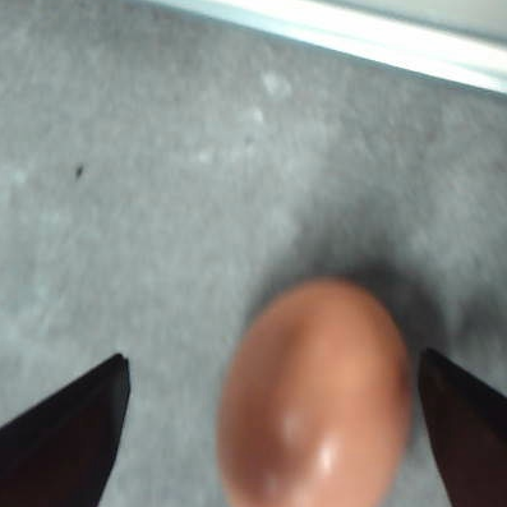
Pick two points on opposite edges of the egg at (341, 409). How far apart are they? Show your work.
Actual span ≈ 4.4 cm
Opposite edges: (219, 409), (411, 409)
Span in pixels = 411 - 219 = 192 px
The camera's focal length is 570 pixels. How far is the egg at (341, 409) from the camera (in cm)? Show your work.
Depth = focal length × actual span / span in pixels = 570 × 4.4 / 192 = 13.1 cm
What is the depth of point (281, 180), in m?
0.17
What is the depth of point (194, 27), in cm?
18.5
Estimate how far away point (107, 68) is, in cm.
19.1
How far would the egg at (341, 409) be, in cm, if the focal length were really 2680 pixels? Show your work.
Depth = focal length × actual span / span in pixels = 2680 × 4.4 / 192 = 61.4 cm
